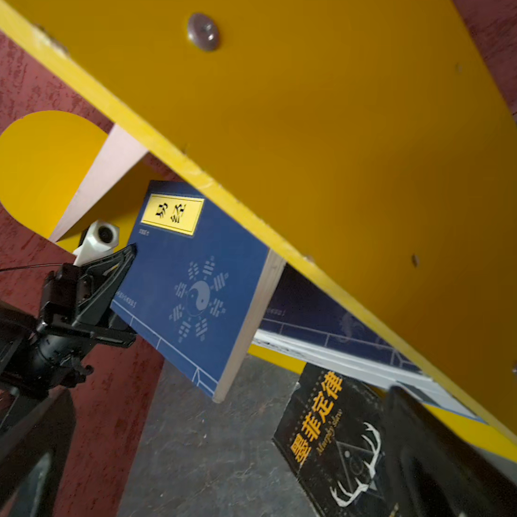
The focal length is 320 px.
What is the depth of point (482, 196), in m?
0.200
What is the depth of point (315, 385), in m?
0.434
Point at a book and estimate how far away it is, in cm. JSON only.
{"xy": [192, 297], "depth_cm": 22.4}
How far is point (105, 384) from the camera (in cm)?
79.6
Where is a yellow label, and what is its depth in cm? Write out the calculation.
Pixel: (170, 211)
Endpoints: (167, 229), (176, 195)
Apparent span = sqrt((176 - 167)^2 + (229 - 195)^2) = 35 px
Physical span ≈ 3.0 cm
Distance = focal length * physical span / apparent span = 320 * 3.0 / 35 = 27.4 cm
